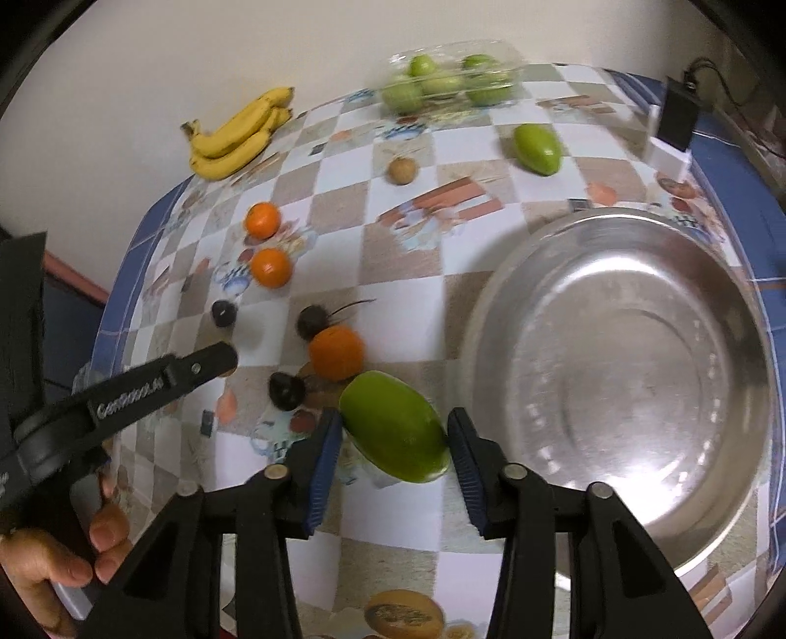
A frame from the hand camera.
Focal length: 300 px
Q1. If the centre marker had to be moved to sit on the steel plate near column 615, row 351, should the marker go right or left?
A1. Right.

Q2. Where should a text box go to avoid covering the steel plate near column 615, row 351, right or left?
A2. Left.

